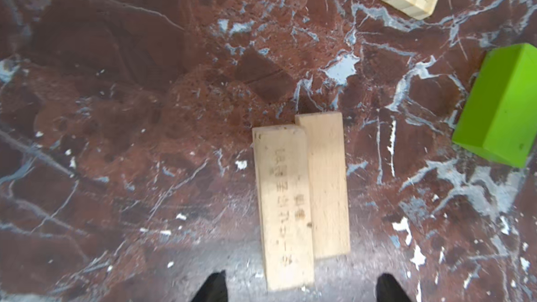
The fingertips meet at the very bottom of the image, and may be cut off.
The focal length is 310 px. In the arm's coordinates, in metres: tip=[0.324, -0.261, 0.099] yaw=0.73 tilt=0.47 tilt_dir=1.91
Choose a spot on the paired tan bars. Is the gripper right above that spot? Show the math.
Paired tan bars: pixel (299, 198)
Where the gripper would land: (279, 225)
Error right in the picture ≈ 0.009 m
Error up in the picture ≈ 0.012 m
Picture right, in the arm's axes = (cos(yaw), sin(yaw)) = (cos(0.73), sin(0.73)) = (0.745, 0.667)
Picture up, in the arm's axes = (-sin(yaw), cos(yaw)) = (-0.667, 0.745)
Move = error right × picture right + error up × picture up = 0.009 × (0.745, 0.667) + 0.012 × (-0.667, 0.745) = (-0.001, 0.015) m
New position = tip + move = (0.324, -0.261) + (-0.001, 0.015) = (0.323, -0.246) m
Length of the move = √((-0.001)² + 0.015²) = 0.015 m
Lined up (within 0.02 m)? 0.015 < 0.02, so yes
